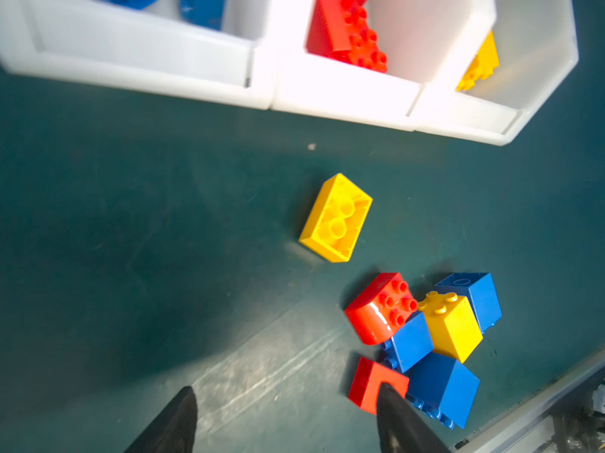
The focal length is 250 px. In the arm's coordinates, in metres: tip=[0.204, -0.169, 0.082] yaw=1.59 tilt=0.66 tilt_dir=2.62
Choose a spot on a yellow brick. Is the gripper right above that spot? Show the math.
Yellow brick: pixel (483, 67)
Spot straight below the gripper: (241, 336)
Gap right in the picture ≈ 0.210 m
Gap up in the picture ≈ 0.207 m
Picture right, in the arm's axes = (cos(yaw), sin(yaw)) = (cos(1.59), sin(1.59)) = (-0.019, 1.000)
Picture up, in the arm's axes = (-sin(yaw), cos(yaw)) = (-1.000, -0.019)
Move = gap right × picture right + gap up × picture up = 0.210 × (-0.019, 1.000) + 0.207 × (-1.000, -0.019) = (-0.211, 0.206) m
New position = tip + move = (0.204, -0.169) + (-0.211, 0.206) = (-0.007, 0.037) m
Length of the move = √((-0.211)² + 0.206²) = 0.295 m
Lined up (within 0.02 m)? 0.295 ≥ 0.02, so no
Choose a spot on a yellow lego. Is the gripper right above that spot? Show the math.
Yellow lego: pixel (342, 205)
Spot straight below the gripper: (241, 336)
Gap right in the picture ≈ 0.067 m
Gap up in the picture ≈ 0.081 m
Picture right, in the arm's axes = (cos(yaw), sin(yaw)) = (cos(1.59), sin(1.59)) = (-0.019, 1.000)
Picture up, in the arm's axes = (-sin(yaw), cos(yaw)) = (-1.000, -0.019)
Move = gap right × picture right + gap up × picture up = 0.067 × (-0.019, 1.000) + 0.081 × (-1.000, -0.019) = (-0.082, 0.065) m
New position = tip + move = (0.204, -0.169) + (-0.082, 0.065) = (0.122, -0.104) m
Length of the move = √((-0.082)² + 0.065²) = 0.105 m
Lined up (within 0.02 m)? 0.105 ≥ 0.02, so no
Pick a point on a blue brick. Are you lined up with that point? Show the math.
Blue brick: pixel (473, 285)
Spot straight below the gripper: (241, 336)
Gap right in the picture ≈ 0.186 m
Gap up in the picture ≈ 0.025 m
Picture right, in the arm's axes = (cos(yaw), sin(yaw)) = (cos(1.59), sin(1.59)) = (-0.019, 1.000)
Picture up, in the arm's axes = (-sin(yaw), cos(yaw)) = (-1.000, -0.019)
Move = gap right × picture right + gap up × picture up = 0.186 × (-0.019, 1.000) + 0.025 × (-1.000, -0.019) = (-0.029, 0.186) m
New position = tip + move = (0.204, -0.169) + (-0.029, 0.186) = (0.175, 0.017) m
Length of the move = √((-0.029)² + 0.186²) = 0.188 m
Lined up (within 0.02 m)? 0.188 ≥ 0.02, so no
